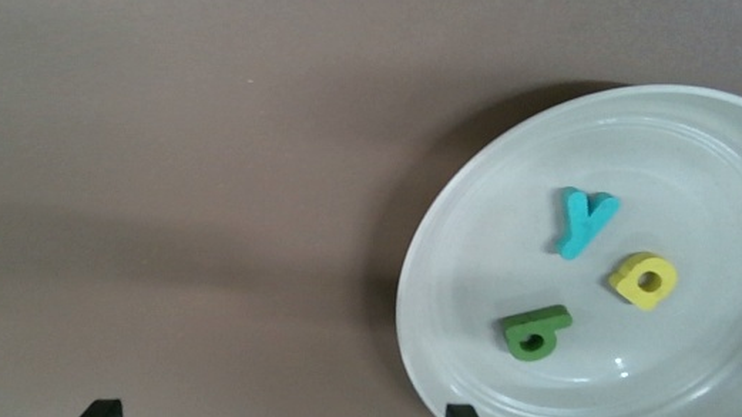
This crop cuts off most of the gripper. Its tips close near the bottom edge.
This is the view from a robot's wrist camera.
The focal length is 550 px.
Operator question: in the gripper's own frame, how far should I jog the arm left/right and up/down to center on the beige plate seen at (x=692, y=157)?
right by 17.2 cm and up by 7.6 cm

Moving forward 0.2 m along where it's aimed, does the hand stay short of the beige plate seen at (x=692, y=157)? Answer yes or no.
no

